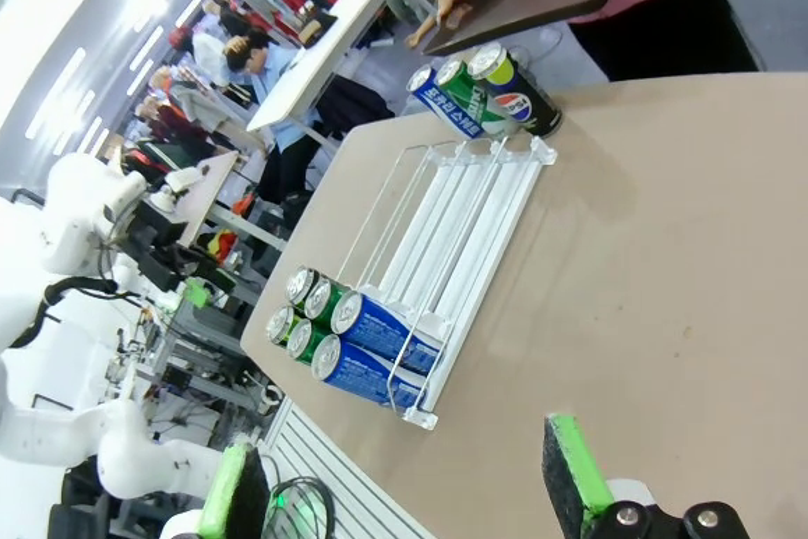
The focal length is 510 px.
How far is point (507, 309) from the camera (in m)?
0.58
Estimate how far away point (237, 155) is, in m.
2.31
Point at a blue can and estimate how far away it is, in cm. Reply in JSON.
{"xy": [366, 324], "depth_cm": 52.9}
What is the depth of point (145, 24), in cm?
373.4
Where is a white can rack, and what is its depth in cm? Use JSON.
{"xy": [450, 203], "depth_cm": 73.5}
